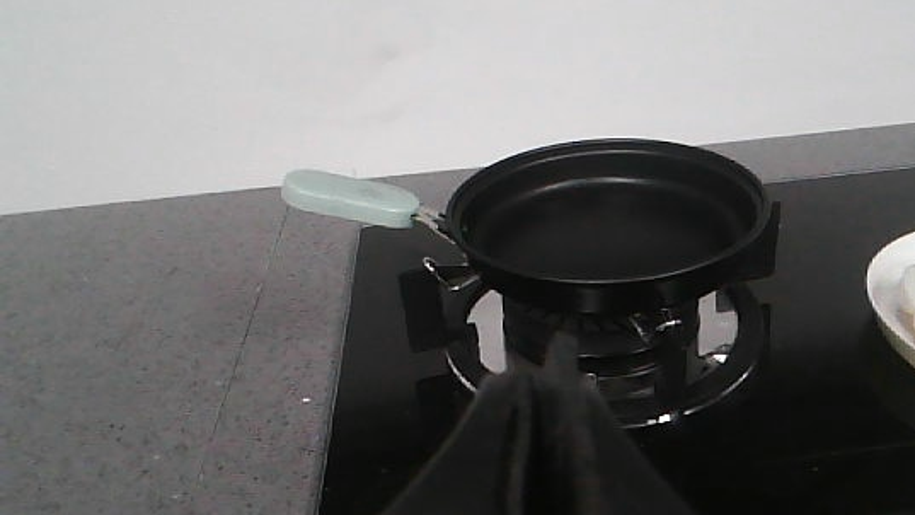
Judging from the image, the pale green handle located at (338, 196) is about 6.1 cm long.
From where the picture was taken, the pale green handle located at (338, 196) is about 39.5 cm away.
